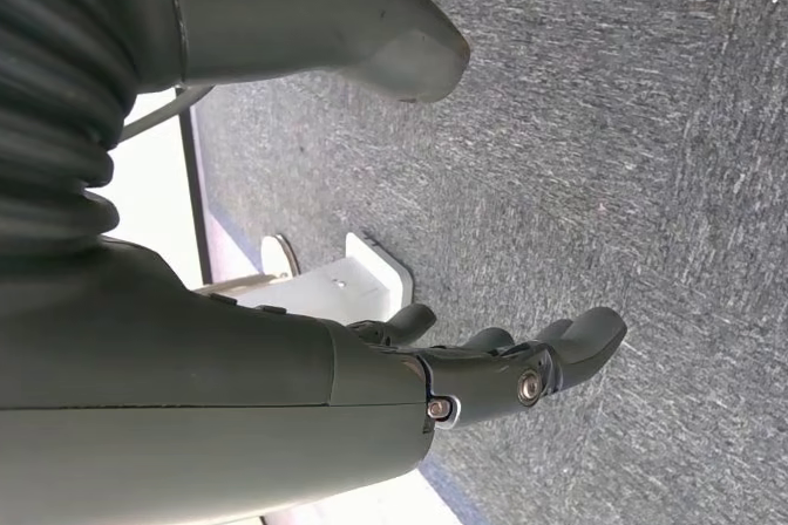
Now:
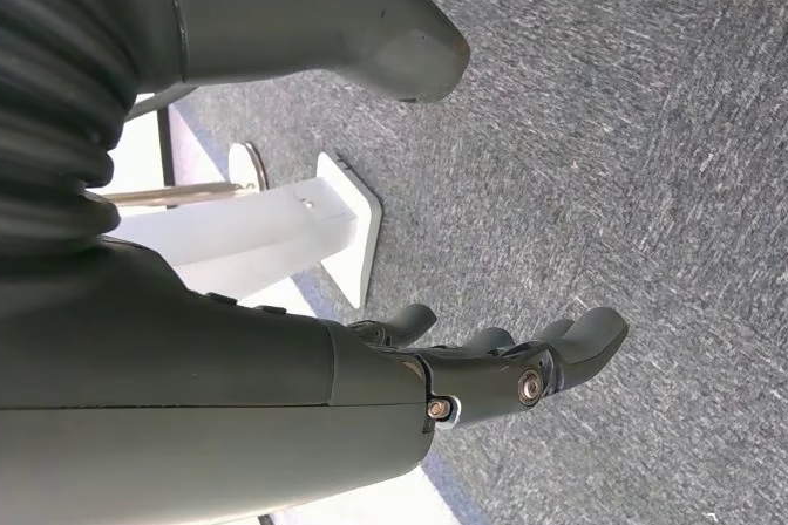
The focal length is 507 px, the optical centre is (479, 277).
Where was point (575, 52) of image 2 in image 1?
[586, 98]
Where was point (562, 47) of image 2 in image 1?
[572, 95]
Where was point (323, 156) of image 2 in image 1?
[350, 236]
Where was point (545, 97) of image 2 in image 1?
[562, 146]
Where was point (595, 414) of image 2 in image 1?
[662, 466]
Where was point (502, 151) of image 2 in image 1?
[526, 205]
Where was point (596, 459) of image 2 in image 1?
[671, 518]
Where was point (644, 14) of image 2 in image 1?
[649, 51]
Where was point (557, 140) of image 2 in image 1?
[580, 185]
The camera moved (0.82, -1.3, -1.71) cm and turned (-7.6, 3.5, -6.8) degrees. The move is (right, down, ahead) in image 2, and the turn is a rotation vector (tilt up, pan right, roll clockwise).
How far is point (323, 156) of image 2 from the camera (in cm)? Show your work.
Match in image 1: (350, 236)
Lens distortion: small
Corrected for the turn = (350, 236) rotated by (7.6, -3.5, 6.8) degrees = (323, 148)
Shift in y = 148 - 156 = -8 px, too small to triangulate
Depth ≈ 122.3 cm
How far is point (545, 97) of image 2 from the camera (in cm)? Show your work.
Match in image 1: (562, 146)
Lens distortion: small
Corrected for the turn = (562, 146) rotated by (7.6, -3.5, 6.8) degrees = (553, 83)
Shift in y = 83 - 97 = -14 px
Pixels from centre = 83 - 277 = -194 px
Depth = (focal length * move down - pixels from centre * move ahead) / shift = (507 * (-1.3) - (-194) * (-1.71)) / (-14) = (-659.1 - 331.74) / (-14) = -990.84 / (-14) = 70.8 cm
